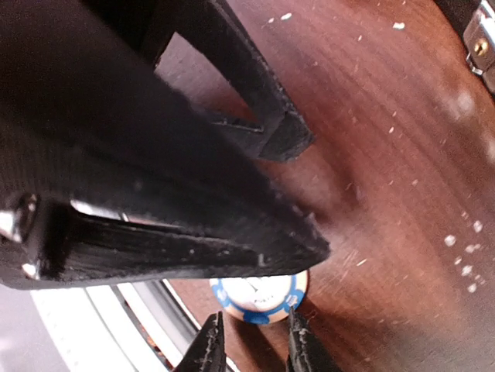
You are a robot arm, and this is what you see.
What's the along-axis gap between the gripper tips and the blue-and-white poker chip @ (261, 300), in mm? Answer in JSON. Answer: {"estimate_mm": 8}
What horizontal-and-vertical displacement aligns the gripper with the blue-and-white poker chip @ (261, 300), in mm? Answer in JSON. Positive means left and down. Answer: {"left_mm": -2, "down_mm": -6}
